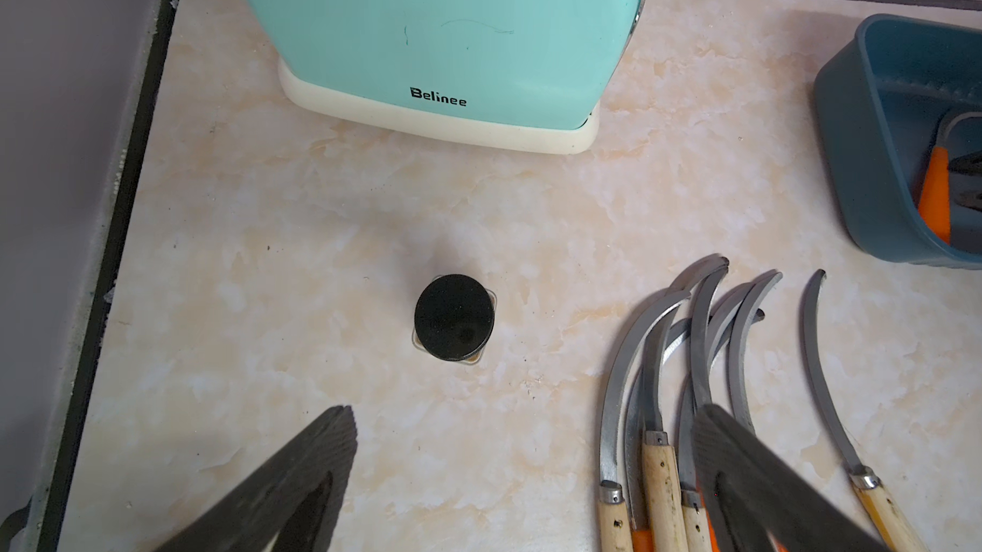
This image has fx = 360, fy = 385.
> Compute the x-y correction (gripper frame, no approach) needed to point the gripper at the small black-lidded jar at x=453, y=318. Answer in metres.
0.035 metres to the left / 0.039 metres down
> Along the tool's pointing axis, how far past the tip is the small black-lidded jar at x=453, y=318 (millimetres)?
86 millimetres
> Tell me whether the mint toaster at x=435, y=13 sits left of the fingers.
yep
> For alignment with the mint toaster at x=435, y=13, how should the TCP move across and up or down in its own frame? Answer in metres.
0.048 metres to the left / 0.095 metres up
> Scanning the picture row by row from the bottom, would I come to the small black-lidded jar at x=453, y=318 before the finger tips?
nope
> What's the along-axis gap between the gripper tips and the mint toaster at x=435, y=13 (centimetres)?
17.3 centimetres
